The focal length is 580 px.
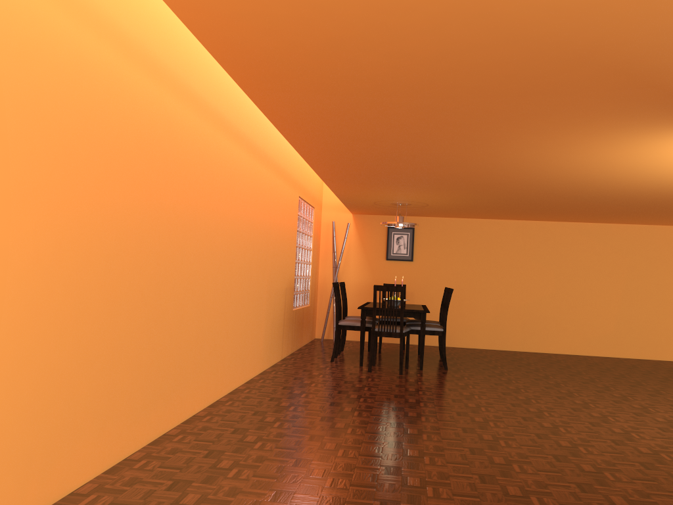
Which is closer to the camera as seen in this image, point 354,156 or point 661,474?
point 661,474

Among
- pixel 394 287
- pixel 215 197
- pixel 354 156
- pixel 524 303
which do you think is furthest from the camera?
pixel 524 303

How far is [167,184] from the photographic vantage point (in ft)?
9.67

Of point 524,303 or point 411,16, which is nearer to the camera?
point 411,16

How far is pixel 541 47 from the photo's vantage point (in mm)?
2065

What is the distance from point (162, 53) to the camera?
282 cm

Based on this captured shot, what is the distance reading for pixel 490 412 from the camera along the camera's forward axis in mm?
3927

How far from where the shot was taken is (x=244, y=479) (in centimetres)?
244

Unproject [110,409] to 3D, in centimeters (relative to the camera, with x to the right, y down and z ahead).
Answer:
(-96, 67, 248)

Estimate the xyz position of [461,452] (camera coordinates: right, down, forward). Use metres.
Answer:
(0.64, 1.02, 2.97)

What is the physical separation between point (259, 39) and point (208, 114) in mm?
1438

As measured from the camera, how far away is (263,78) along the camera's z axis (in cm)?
255

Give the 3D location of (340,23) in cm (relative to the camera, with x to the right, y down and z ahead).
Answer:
(1, -77, 195)

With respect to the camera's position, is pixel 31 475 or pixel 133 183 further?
pixel 133 183

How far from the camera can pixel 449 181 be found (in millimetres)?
4933

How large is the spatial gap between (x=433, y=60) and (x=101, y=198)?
142 cm

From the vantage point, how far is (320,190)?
7.80 meters

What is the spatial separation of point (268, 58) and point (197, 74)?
1.13 metres

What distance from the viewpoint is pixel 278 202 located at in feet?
17.8

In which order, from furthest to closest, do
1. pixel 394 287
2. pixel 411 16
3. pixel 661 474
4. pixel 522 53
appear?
pixel 394 287
pixel 661 474
pixel 522 53
pixel 411 16

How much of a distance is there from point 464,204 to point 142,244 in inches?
171

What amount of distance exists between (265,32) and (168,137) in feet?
3.55

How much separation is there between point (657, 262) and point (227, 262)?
19.6 feet
